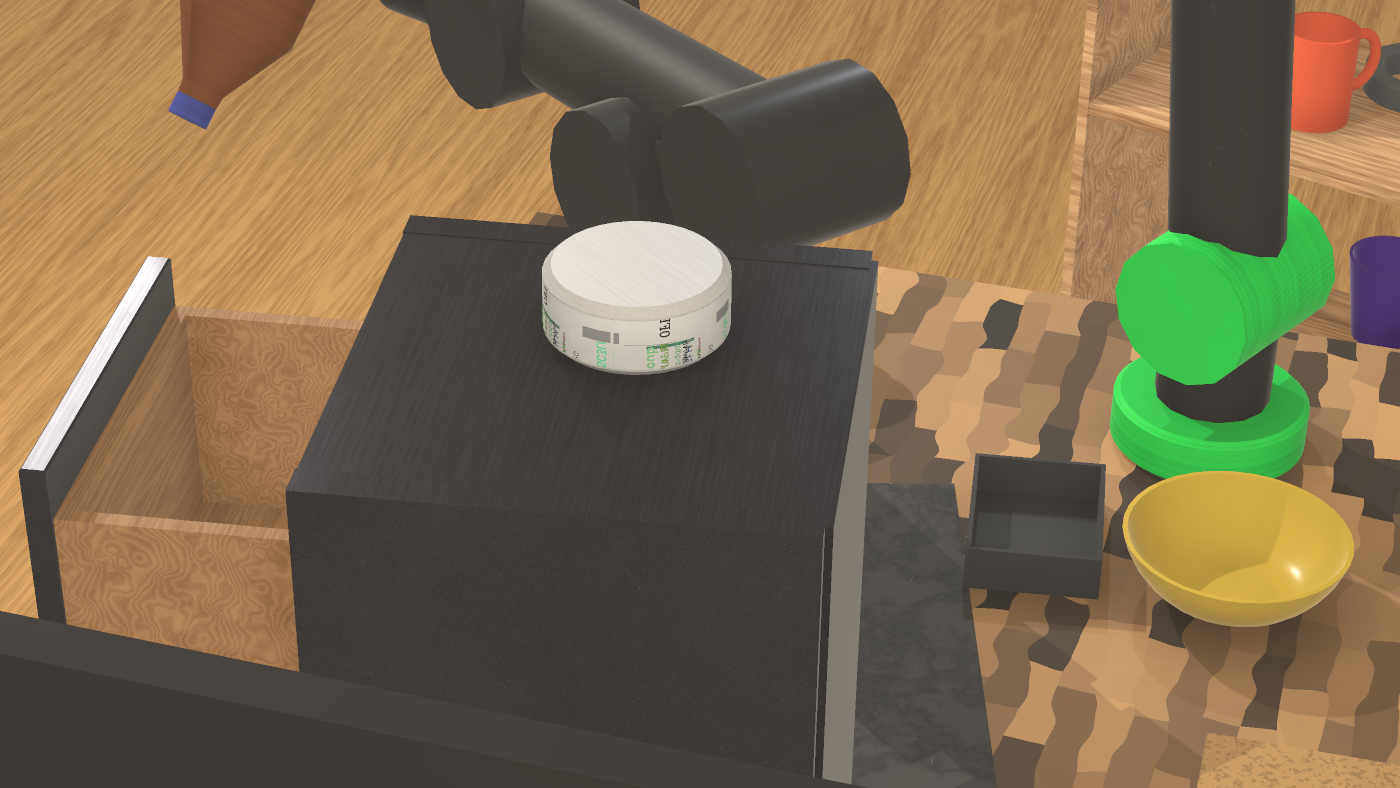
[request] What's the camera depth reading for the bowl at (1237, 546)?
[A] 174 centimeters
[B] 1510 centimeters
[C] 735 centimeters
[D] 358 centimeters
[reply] A
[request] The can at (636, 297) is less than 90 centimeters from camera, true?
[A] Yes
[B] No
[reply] B
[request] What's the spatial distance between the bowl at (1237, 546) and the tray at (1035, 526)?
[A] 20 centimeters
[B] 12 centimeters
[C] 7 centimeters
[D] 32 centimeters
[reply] B
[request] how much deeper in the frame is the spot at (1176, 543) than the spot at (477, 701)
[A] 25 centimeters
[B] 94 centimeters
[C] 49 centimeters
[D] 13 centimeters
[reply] C
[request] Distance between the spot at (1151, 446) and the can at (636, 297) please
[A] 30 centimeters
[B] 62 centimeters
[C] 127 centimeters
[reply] B
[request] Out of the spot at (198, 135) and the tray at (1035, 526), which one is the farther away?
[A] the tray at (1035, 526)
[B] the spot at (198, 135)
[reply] B
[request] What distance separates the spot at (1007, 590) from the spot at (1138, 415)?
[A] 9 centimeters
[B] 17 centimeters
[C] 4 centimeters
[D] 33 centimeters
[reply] B
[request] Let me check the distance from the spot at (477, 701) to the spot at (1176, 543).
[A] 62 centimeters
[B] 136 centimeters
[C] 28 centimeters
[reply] A
